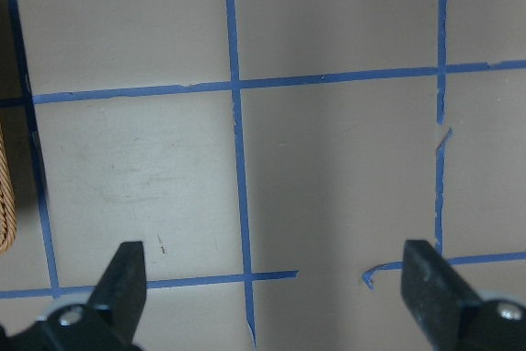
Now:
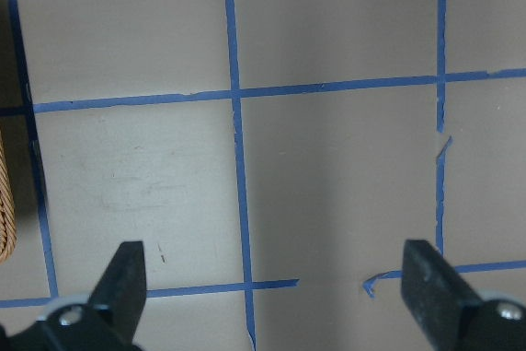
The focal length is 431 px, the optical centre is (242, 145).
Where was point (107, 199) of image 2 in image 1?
[106, 190]
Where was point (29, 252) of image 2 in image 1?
[30, 244]
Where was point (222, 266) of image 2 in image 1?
[222, 258]
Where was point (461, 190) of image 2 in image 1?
[460, 182]
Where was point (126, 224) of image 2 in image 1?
[126, 215]
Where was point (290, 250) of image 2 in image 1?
[289, 241]
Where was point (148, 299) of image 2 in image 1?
[148, 291]
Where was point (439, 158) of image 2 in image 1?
[438, 150]
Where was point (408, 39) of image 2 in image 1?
[409, 30]
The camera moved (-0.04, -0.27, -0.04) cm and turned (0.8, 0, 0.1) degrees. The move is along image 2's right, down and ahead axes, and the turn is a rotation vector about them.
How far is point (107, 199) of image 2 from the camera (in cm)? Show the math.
Same point in image 1: (106, 190)
Lens distortion: small
With the camera's turn undone = (106, 190) rotated by (-0.8, 0, -0.1) degrees = (106, 196)
Disparity in y = 196 - 199 = -3 px, too small to triangulate
Depth by eye: about 51.1 cm
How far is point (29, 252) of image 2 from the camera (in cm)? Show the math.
Same point in image 1: (30, 244)
Lens distortion: small
With the camera's turn undone = (30, 244) rotated by (-0.8, 0, -0.1) degrees = (29, 251)
Disparity in y = 251 - 252 = -1 px, too small to triangulate
Depth by eye: about 51.9 cm
